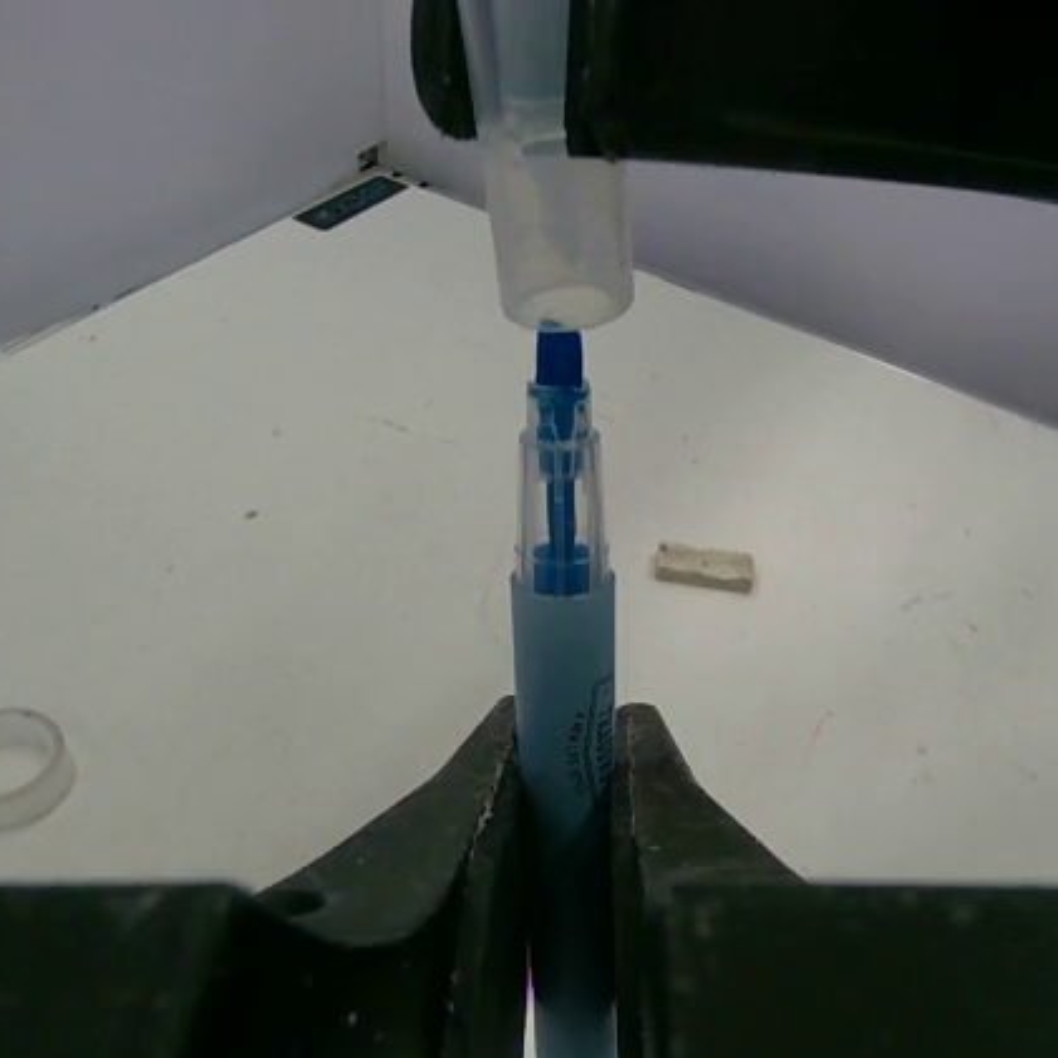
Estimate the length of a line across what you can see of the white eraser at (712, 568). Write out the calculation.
True size ≈ 5.7 cm
Opposite edges: (652, 560), (755, 575)
Apparent size = √((755 - 652)² + (575 - 560)²) = 104 px
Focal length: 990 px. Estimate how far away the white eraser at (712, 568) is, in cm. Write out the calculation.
Depth = focal length × true size / apparent size = 990 × 5.7 / 104 = 54.3 cm
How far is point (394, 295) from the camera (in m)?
0.71
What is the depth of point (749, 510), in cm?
59.8
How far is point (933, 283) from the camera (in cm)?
73.7
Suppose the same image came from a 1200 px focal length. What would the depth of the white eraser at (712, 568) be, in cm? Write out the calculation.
Depth = focal length × true size / apparent size = 1200 × 5.7 / 104 = 65.8 cm
